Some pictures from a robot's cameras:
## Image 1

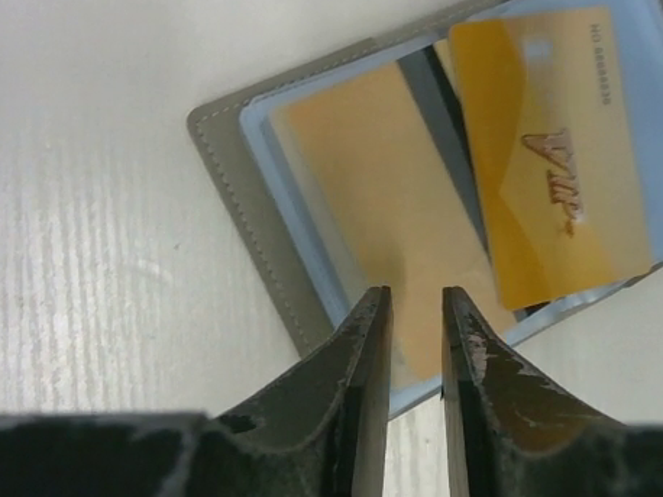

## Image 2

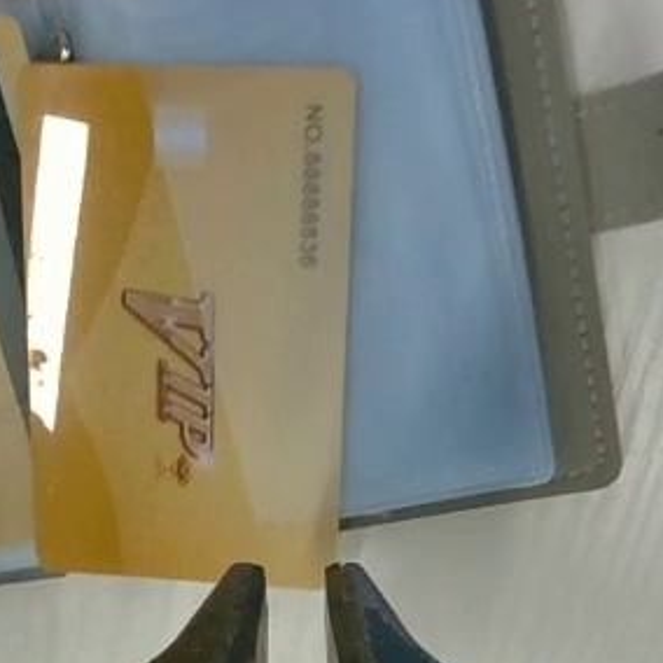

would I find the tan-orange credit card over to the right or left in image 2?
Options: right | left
left
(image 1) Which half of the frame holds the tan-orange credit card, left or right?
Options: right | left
right
